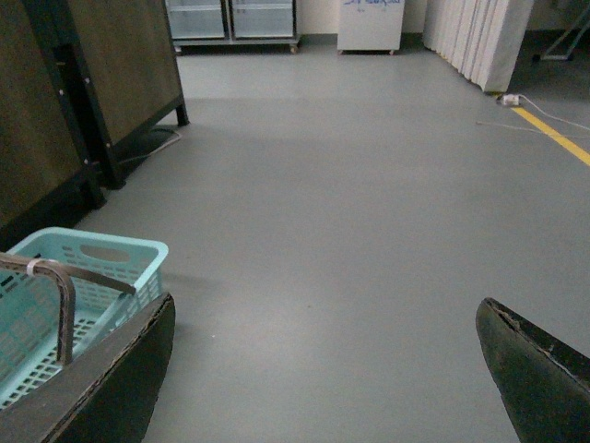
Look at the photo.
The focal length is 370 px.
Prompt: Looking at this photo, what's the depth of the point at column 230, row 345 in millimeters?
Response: 735

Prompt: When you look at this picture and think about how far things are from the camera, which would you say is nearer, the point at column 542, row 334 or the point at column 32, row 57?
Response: point at column 542, row 334

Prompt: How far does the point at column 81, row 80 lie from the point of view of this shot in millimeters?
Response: 1053

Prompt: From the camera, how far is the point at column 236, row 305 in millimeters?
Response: 824

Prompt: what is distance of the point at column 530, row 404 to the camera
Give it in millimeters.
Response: 80

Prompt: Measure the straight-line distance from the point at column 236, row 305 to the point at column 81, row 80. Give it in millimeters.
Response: 804

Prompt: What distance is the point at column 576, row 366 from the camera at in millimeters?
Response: 72

